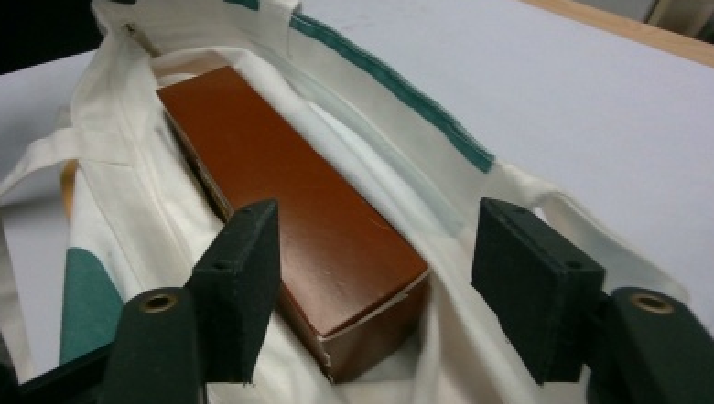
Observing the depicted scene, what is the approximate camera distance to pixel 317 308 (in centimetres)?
13.7

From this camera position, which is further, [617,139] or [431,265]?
[617,139]

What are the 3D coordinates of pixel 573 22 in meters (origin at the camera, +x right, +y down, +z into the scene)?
(0.213, -0.176, 0.395)

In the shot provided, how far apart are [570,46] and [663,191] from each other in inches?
7.20

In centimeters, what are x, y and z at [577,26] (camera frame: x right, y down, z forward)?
(21.3, -17.0, 38.8)

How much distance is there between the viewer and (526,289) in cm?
7.9

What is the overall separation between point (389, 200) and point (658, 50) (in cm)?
33.8

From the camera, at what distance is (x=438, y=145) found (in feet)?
0.588

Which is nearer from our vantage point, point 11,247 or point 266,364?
point 266,364

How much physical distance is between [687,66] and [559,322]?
14.87 inches

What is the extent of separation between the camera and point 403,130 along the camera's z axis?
19.8 centimetres

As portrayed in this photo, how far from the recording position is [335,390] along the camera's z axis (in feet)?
0.507

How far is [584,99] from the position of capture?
0.997 ft

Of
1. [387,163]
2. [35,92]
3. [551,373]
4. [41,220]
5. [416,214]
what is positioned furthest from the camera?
[35,92]

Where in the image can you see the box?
[306, 194]

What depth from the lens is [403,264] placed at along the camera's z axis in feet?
0.481

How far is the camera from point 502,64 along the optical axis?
34.2 centimetres

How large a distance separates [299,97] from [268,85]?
2.3cm
